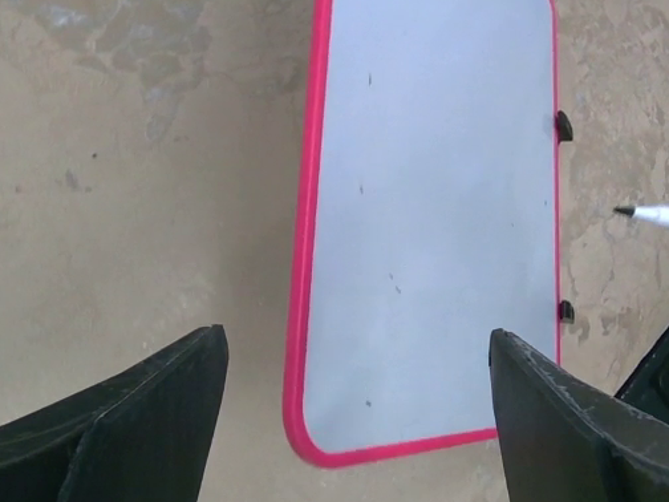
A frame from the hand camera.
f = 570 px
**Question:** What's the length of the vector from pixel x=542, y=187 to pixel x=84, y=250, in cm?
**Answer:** Around 31.2 centimetres

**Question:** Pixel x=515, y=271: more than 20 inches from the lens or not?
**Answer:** No

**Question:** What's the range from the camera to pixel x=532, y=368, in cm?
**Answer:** Around 11.3 centimetres

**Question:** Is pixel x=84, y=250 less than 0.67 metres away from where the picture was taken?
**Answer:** Yes

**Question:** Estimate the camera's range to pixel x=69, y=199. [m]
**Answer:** Around 0.358 metres

